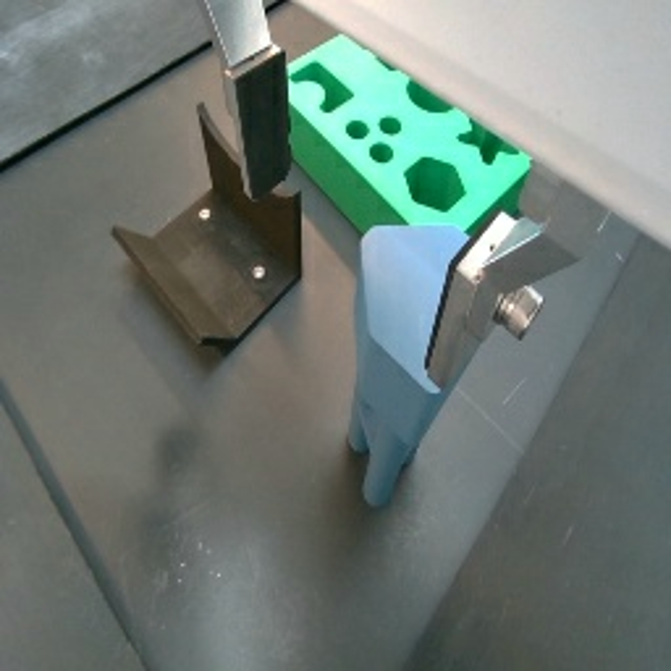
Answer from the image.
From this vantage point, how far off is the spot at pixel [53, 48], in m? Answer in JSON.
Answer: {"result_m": 0.430}
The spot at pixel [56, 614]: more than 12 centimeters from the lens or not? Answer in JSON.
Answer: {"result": true}
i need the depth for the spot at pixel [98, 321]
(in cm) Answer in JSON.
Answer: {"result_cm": 34.1}
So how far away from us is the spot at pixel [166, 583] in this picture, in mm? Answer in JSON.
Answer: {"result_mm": 260}
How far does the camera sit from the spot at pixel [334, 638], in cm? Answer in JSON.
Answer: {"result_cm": 25.0}
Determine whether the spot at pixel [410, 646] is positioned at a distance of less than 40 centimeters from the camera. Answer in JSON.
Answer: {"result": true}
